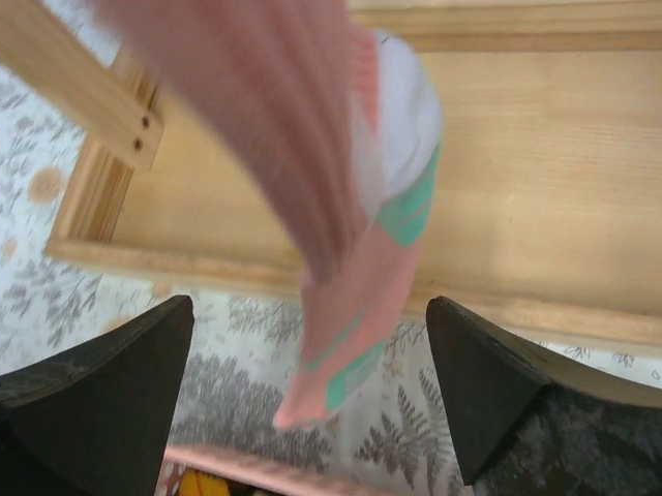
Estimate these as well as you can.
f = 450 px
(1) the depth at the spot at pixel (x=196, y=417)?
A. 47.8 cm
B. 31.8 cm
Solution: B.
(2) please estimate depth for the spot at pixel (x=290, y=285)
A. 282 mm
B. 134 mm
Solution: A.
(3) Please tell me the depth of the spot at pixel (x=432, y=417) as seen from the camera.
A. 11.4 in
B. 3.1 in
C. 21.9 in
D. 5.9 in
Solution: A.
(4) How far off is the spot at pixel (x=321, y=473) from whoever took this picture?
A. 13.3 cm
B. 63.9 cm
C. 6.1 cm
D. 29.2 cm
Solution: D.
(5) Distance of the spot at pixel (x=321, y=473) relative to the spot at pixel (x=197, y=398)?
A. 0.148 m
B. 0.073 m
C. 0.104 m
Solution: C.
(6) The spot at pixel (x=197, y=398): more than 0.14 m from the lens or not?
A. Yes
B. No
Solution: A.
